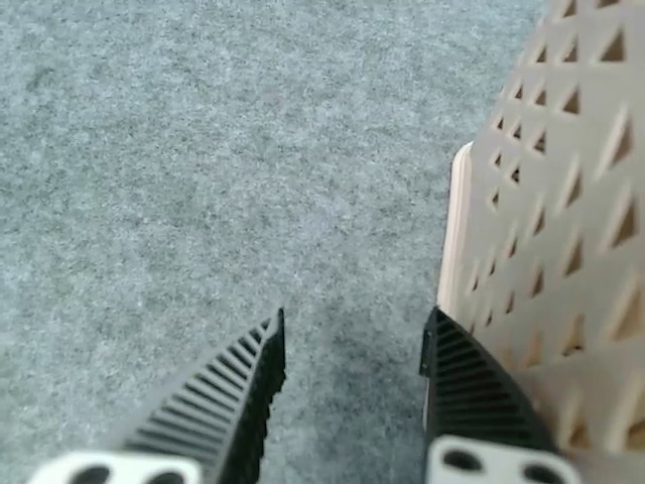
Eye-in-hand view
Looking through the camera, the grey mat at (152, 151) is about 183mm away.
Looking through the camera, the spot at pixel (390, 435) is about 164mm away.
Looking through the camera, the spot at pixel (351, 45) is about 200mm away.
